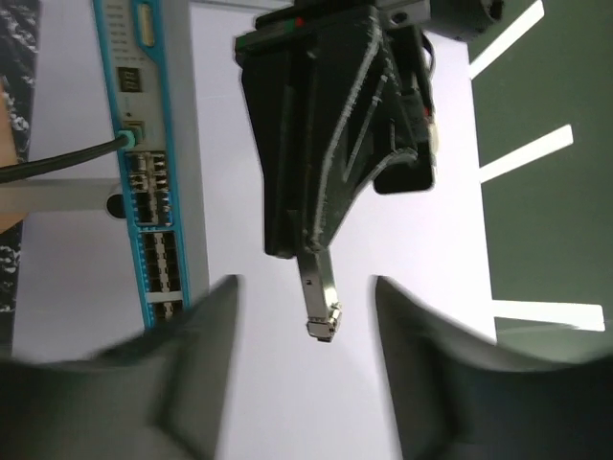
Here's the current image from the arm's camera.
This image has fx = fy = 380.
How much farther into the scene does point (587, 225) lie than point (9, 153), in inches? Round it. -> 16
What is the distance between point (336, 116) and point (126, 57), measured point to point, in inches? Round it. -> 8
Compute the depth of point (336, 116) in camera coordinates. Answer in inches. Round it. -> 5
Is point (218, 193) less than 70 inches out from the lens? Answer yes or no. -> Yes
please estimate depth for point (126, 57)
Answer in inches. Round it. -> 10
